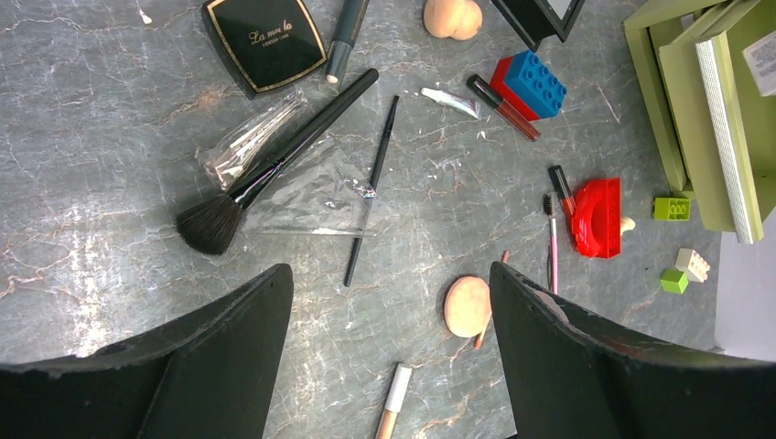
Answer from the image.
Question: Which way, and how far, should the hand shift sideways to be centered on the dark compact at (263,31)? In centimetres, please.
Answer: 8.3 cm left, roughly.

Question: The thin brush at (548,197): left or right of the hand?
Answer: It's right for the thin brush at (548,197).

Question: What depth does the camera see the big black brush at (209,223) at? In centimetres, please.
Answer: 25.2 cm.

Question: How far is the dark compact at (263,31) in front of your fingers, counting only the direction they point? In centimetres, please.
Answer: 18.2 cm ahead.

